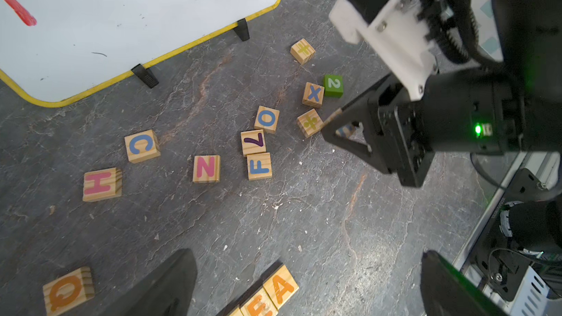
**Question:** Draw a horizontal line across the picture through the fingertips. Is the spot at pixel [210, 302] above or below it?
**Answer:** The spot at pixel [210, 302] appears below the fingertips in the picture.

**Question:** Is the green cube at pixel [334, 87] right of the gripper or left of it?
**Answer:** Right.

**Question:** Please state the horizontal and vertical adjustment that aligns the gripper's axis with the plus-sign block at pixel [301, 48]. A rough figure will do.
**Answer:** 1 centimeter left, 3 centimeters up.

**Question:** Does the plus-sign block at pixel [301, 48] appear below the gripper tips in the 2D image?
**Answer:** No.

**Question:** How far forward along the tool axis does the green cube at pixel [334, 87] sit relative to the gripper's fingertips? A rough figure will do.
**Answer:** About 29 centimeters.

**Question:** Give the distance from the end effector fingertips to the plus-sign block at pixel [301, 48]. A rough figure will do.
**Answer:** About 34 centimeters.

